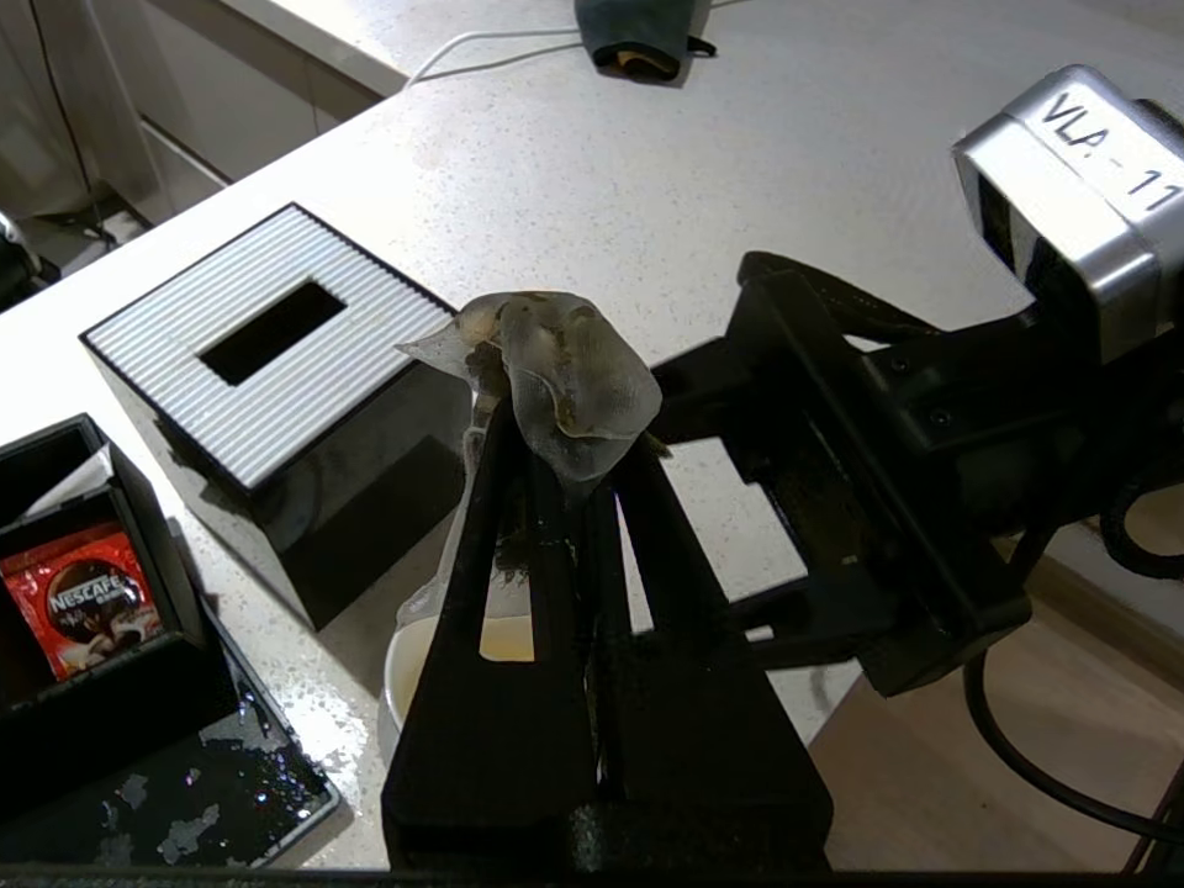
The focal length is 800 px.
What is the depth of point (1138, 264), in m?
0.163
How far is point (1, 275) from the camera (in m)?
1.196
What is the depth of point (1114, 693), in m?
1.133
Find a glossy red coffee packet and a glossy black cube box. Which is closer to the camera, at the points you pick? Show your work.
Glossy red coffee packet: pixel (73, 581), depth ≈ 39.4 cm
Glossy black cube box: pixel (297, 423), depth ≈ 34.9 cm
Comparison: 34.9 < 39.4
Closer to the camera: glossy black cube box
